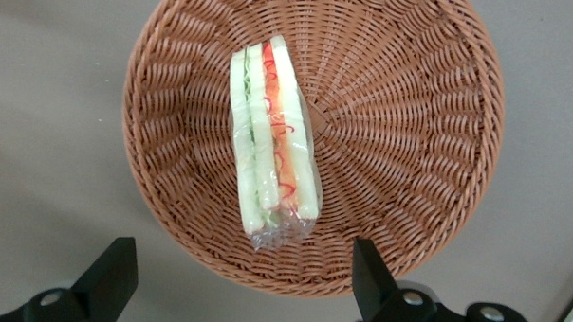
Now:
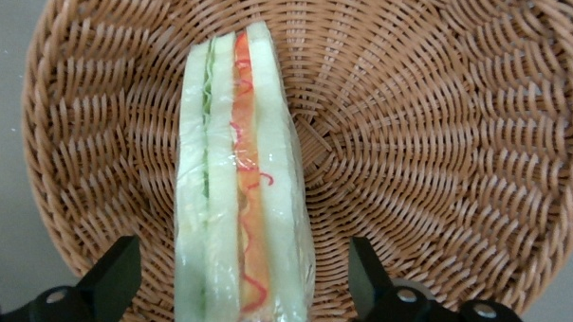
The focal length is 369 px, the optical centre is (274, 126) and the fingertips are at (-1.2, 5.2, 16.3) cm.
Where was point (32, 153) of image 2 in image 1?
[128, 128]
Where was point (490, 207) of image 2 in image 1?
[442, 156]
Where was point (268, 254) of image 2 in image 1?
[294, 168]
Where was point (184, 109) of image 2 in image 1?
[232, 92]
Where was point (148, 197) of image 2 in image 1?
[199, 164]
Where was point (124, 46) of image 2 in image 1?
[186, 56]
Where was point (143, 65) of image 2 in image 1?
[197, 68]
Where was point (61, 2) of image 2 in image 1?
[153, 27]
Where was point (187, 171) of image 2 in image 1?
[239, 128]
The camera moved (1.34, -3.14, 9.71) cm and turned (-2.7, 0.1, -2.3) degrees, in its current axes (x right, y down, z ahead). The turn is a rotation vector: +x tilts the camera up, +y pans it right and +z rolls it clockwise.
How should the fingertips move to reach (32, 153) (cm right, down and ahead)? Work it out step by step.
In image 1: (128, 128)
Lens distortion: small
With the camera's turn undone = (128, 128) rotated by (2.7, -0.1, 2.3) degrees = (127, 105)
Parallax in x = 127 − 32 = 95 px
Pixels from centre = 127 − 274 = -147 px
Depth = (focal length × move right − pixels from centre × move ahead) / parallax = (369 × 1.34 − (-147) × 9.71) / 95 = (494.46 − (-1427.37)) / 95 = 1921.83 / 95 = 20.2 cm
Right of the camera ≈ -13.4 cm
Down from the camera ≈ 1.5 cm
Offset = (right, down, depth) − fingertips = (-13.4, 1.5, 20.2) − (-1.2, 5.2, 16.3) = (-12.2, -3.7, 3.9) cm
Would closing now pinch that exact spot? no
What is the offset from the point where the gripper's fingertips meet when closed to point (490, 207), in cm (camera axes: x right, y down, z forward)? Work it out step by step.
In image 1: (442, 156)
Lens distortion: small
With the camera's turn undone = (442, 156) rotated by (2.7, -0.1, 2.3) degrees = (440, 145)
Parallax in y = 145 − 207 = -62 px
Pixels from centre = 145 − 126 = 19 px
Depth = (focal length × move down − pixels from centre × move ahead) / parallax = (369 × (-3.14) − 19 × 9.71) / (-62) = (-1158.66 − 184.49) / (-62) = -1343.15 / (-62) = 21.7 cm
Right of the camera ≈ 12.9 cm
Down from the camera ≈ 4.8 cm
Offset = (right, down, depth) − fingertips = (12.9, 4.8, 21.7) − (-1.2, 5.2, 16.3) = (14.1, -0.4, 5.4) cm
Would closing now pinch that exact spot? no
